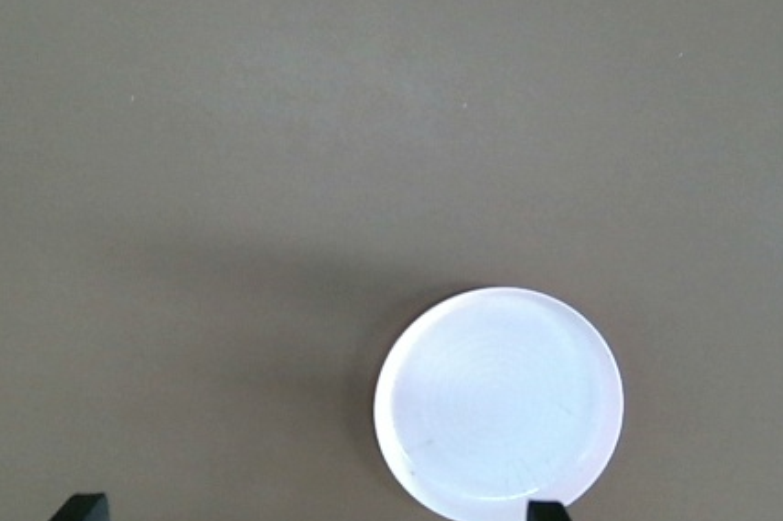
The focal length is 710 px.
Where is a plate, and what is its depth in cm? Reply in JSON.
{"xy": [498, 401], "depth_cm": 53.5}
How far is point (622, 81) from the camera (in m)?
0.513
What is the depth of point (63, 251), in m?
0.526
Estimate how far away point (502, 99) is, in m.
0.514
